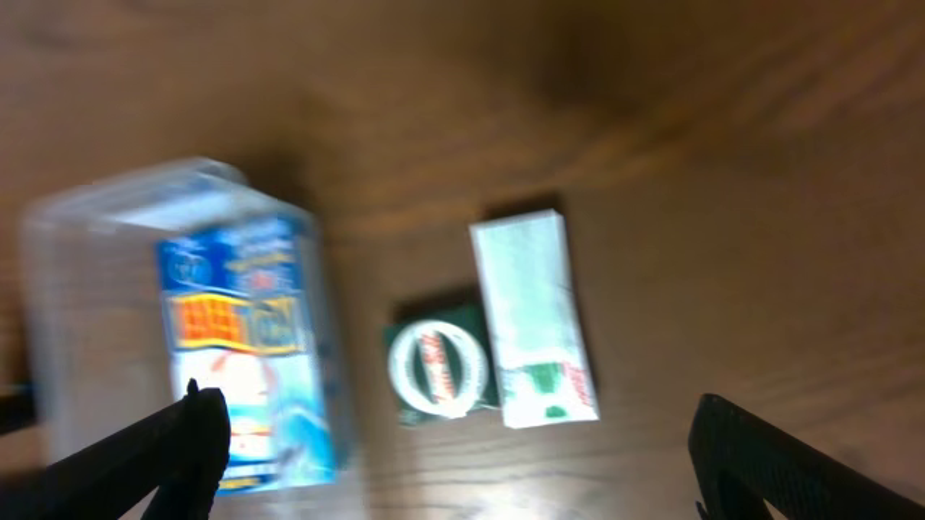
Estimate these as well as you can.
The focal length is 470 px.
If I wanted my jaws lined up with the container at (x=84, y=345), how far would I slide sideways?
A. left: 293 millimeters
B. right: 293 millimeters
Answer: A
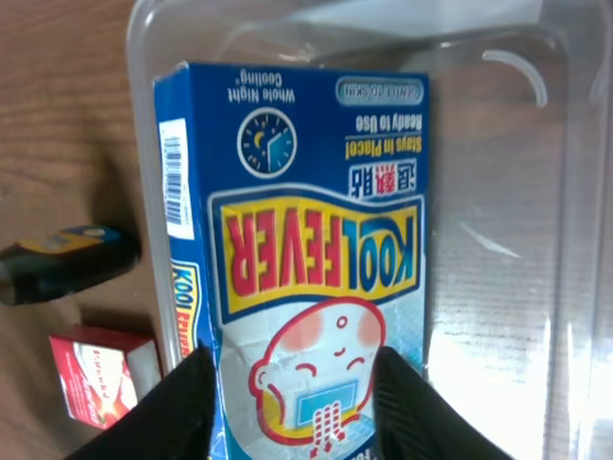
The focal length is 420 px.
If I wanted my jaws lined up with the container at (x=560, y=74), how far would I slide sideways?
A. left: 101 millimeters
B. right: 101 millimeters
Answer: B
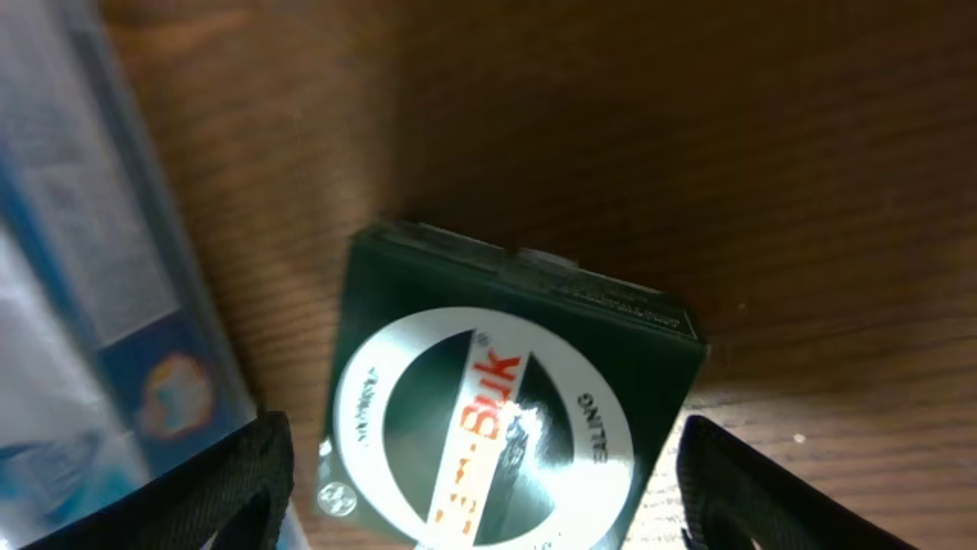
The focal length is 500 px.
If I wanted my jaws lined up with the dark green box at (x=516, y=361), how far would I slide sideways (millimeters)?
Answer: Right: 6 millimeters.
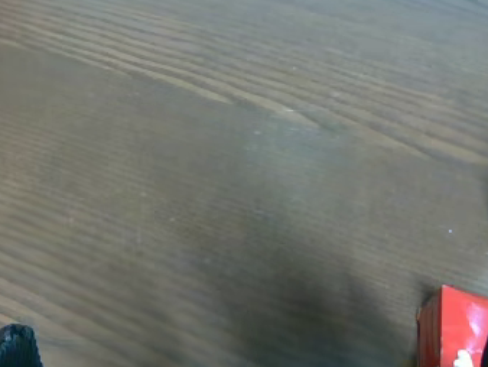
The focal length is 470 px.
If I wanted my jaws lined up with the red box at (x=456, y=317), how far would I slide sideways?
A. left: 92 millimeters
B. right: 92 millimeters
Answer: B
